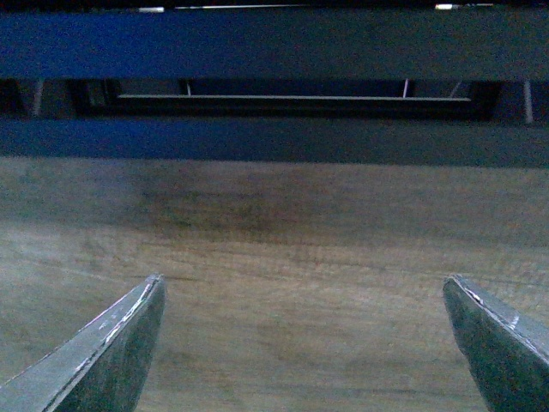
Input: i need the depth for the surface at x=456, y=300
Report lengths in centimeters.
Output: 9.4
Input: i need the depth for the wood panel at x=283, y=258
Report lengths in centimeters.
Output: 24.9
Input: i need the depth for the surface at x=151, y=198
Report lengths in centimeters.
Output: 23.6
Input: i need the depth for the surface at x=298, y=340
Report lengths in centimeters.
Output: 28.8
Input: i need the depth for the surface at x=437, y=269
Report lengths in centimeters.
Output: 23.9
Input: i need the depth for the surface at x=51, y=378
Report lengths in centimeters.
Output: 6.1
